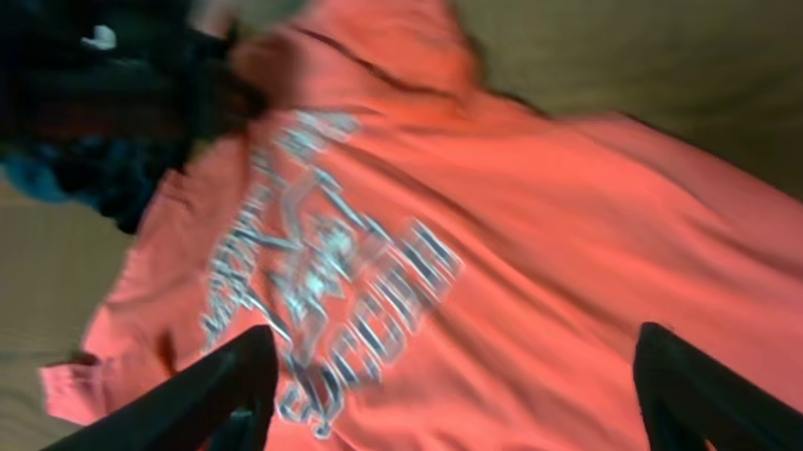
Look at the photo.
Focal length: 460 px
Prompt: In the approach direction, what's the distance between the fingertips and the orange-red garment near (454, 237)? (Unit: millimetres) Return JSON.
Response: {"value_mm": 242}

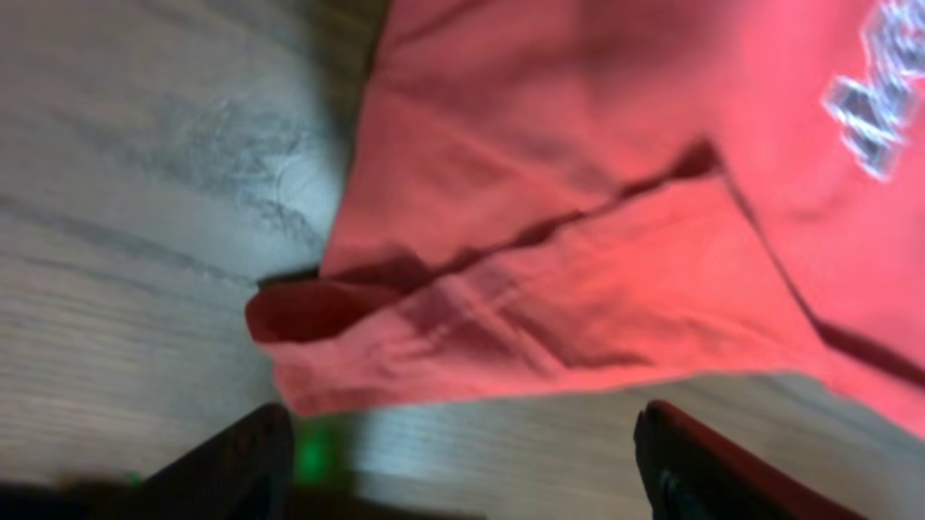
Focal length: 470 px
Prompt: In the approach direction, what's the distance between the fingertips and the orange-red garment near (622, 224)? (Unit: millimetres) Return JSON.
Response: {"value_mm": 87}

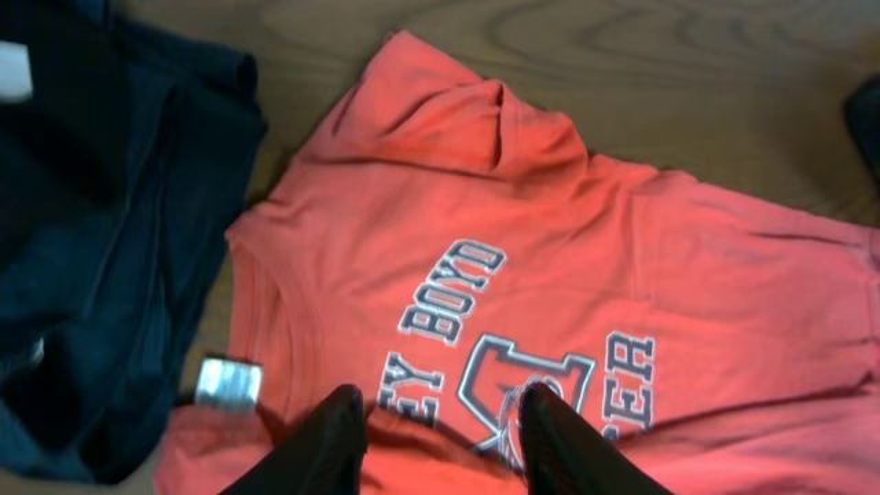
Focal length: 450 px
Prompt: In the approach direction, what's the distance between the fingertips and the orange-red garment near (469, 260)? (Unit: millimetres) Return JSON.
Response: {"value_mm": 241}

